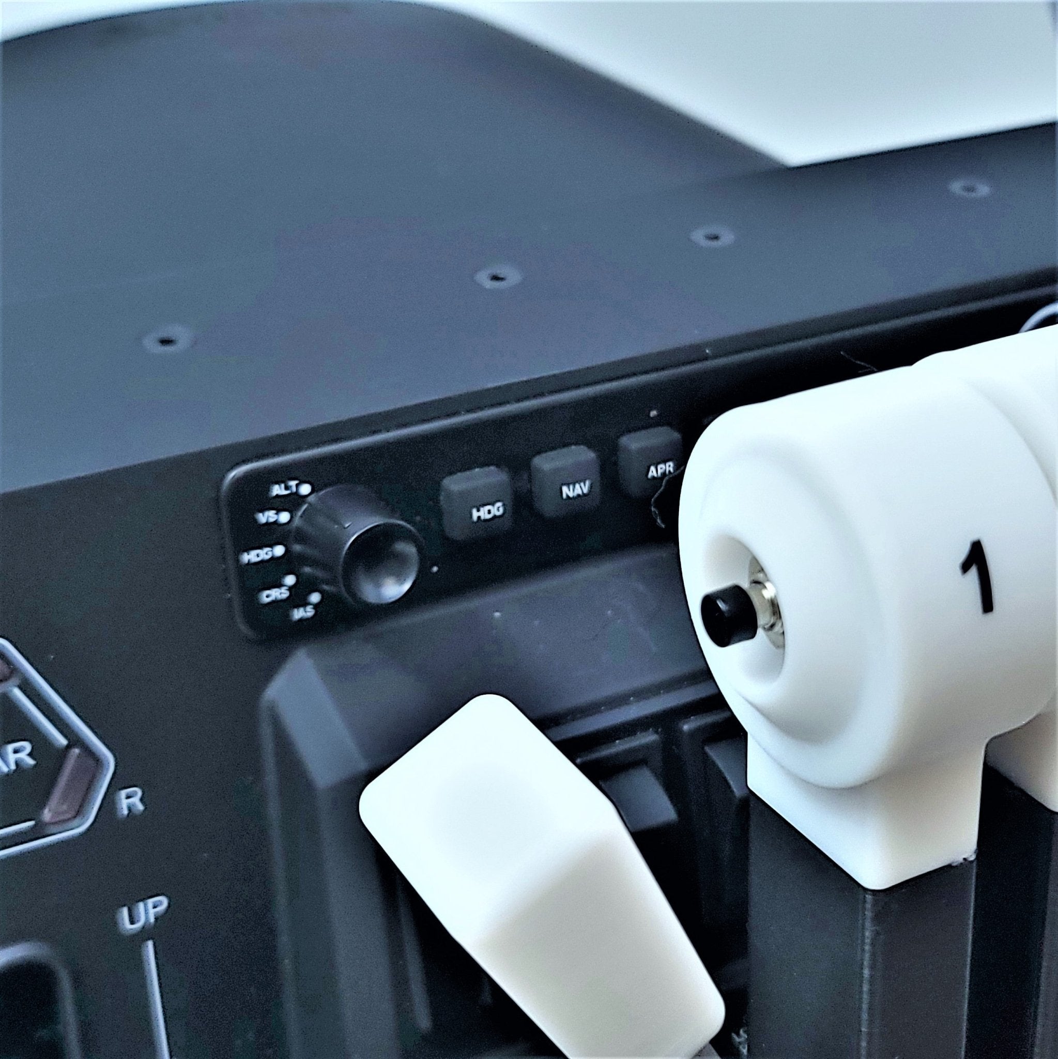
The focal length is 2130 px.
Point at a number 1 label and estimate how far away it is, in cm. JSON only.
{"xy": [982, 573], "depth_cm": 29.4}
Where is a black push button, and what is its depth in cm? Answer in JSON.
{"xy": [565, 481], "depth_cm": 35.0}
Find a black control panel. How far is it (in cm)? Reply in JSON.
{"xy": [455, 504], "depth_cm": 34.4}
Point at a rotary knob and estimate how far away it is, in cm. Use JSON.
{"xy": [355, 546], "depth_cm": 32.8}
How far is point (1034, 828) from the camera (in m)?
0.343
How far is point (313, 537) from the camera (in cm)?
33.4
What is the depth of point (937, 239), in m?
0.399
